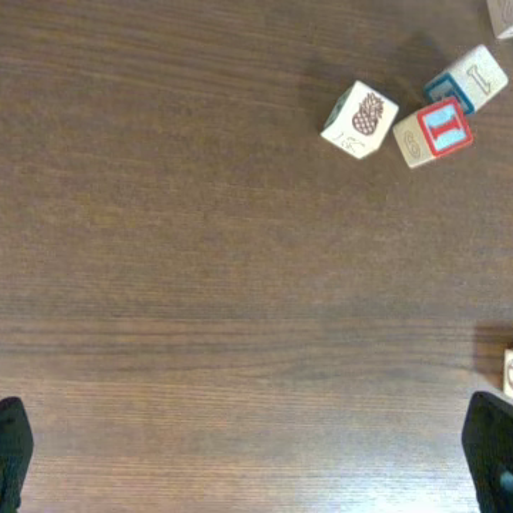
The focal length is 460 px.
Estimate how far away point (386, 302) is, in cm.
30.4
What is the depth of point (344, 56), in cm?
30.3
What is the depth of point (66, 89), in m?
0.274
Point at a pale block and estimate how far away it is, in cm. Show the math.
Position in the image: (365, 111)
Edges: (343, 148), (377, 92)
Span in pixels = √((377 - 343)² + (148 - 92)²) = 66 px
Real span ≈ 3.8 cm
Depth = focal length · real span / span in pixels = 460 · 3.8 / 66 = 26.5 cm
